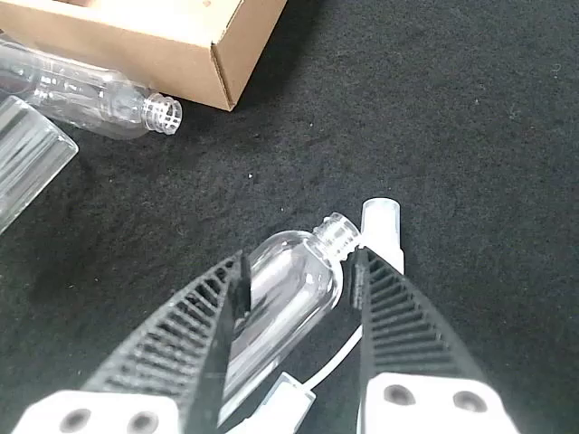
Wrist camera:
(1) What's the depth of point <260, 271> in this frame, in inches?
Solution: roughly 6 in
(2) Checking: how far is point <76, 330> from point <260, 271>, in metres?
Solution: roughly 0.10 m
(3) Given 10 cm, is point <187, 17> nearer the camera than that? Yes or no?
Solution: no
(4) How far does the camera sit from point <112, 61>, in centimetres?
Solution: roughly 22 cm
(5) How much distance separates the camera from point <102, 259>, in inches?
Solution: roughly 8 in
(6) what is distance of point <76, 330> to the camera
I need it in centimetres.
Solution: roughly 19 cm
